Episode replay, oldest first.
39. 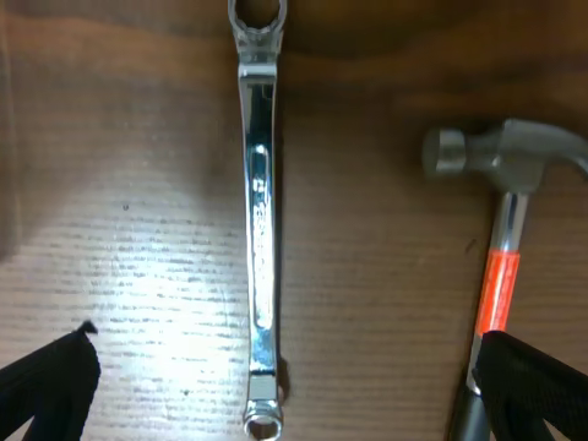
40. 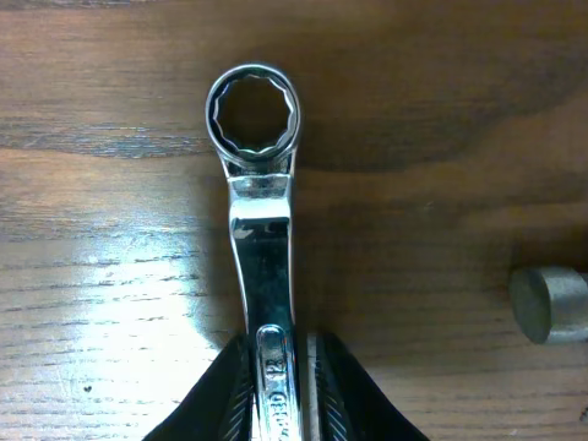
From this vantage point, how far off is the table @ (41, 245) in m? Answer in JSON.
{"estimate_m": 0.09}
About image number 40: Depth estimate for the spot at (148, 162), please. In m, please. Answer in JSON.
{"estimate_m": 0.09}
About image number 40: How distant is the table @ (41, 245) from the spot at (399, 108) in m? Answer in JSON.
{"estimate_m": 0.09}
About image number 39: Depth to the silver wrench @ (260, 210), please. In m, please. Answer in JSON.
{"estimate_m": 0.13}
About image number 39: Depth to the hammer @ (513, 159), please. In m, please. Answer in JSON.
{"estimate_m": 0.13}
